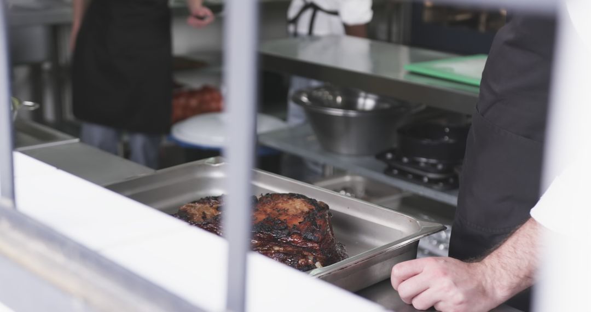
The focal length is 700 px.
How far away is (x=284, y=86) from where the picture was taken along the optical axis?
15.6 feet

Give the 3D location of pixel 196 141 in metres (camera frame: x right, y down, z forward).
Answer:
(-0.42, -0.06, 2.96)

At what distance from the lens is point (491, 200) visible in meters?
1.51

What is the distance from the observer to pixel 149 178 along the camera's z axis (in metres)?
1.39

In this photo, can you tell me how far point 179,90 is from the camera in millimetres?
4078

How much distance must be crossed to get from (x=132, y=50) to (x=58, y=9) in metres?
1.03

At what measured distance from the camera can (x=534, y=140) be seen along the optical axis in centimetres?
145

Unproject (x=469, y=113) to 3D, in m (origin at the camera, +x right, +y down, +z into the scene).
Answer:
(0.56, -0.14, 2.27)

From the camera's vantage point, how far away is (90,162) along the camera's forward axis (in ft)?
5.49

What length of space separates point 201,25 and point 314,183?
1.30 metres

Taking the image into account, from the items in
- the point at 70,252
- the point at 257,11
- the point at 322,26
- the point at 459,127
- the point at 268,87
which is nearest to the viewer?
the point at 257,11

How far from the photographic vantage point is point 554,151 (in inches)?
20.5

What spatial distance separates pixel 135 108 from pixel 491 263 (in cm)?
232

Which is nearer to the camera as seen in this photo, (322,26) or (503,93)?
(503,93)

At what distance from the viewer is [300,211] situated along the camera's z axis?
3.96ft

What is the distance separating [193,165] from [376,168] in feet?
3.86

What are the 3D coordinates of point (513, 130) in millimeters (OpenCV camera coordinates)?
(452, -53, 1454)

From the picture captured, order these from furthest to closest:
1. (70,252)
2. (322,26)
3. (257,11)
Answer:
1. (322,26)
2. (70,252)
3. (257,11)

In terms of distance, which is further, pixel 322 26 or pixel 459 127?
pixel 322 26

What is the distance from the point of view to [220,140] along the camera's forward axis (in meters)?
2.93

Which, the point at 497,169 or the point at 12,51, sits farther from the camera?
the point at 12,51

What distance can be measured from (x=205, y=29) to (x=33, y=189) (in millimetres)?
3930

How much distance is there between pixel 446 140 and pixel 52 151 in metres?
1.29
